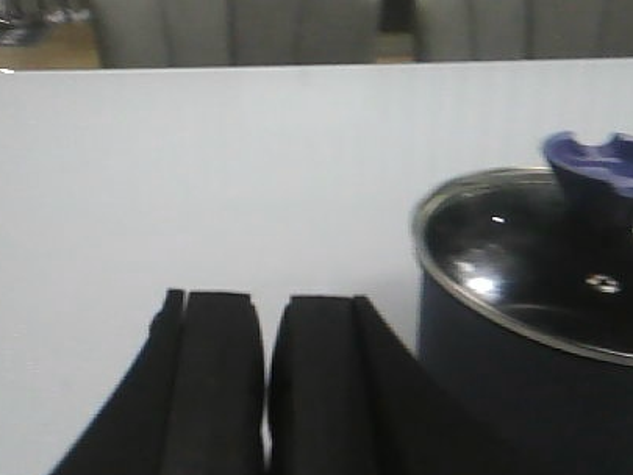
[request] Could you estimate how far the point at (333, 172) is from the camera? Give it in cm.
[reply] 64.7 cm
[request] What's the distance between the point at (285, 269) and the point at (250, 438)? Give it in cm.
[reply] 42.8 cm
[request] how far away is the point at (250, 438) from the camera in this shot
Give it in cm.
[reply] 8.6 cm
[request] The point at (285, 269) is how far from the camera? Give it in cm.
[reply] 51.4 cm
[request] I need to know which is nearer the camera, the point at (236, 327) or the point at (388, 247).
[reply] the point at (236, 327)
